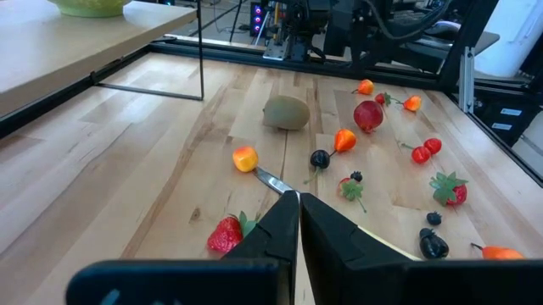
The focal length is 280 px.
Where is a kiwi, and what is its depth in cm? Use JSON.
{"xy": [285, 110], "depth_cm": 41.6}
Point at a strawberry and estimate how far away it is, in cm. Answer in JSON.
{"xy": [451, 190], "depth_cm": 32.2}
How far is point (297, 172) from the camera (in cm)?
35.3
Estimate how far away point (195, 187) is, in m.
0.31
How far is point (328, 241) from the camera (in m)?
0.07
